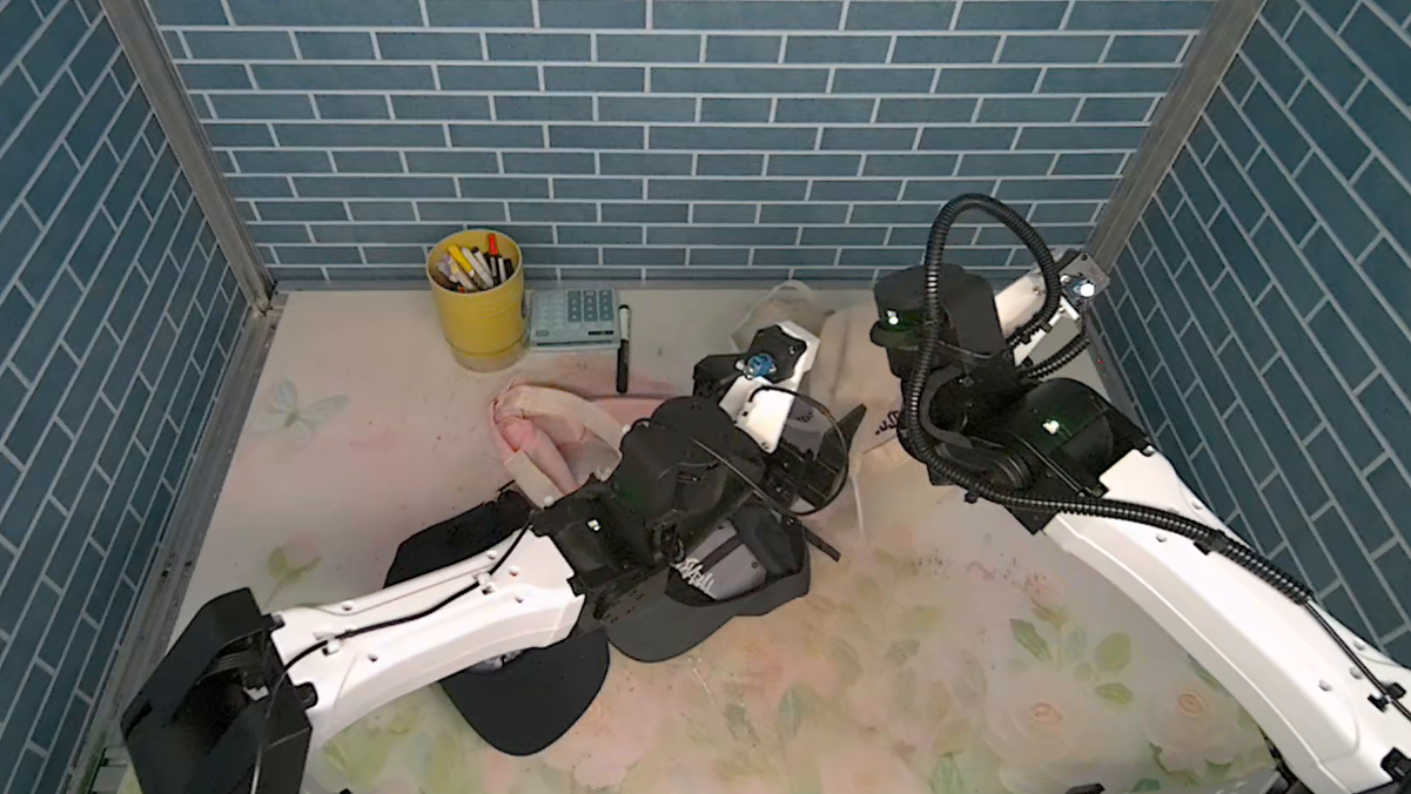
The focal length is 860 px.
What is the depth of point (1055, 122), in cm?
107.3
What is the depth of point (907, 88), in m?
1.028
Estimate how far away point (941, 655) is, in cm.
90.3
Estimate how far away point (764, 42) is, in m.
0.982
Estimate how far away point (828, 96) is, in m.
1.042
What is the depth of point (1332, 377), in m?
0.826
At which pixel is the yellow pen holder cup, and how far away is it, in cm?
(476, 275), 109.7 cm
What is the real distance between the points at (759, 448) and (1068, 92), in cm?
70.2
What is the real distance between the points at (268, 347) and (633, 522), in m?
0.791
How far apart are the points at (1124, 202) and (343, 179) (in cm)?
102.3
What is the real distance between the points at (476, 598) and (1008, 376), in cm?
35.3
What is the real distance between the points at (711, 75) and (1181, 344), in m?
0.663
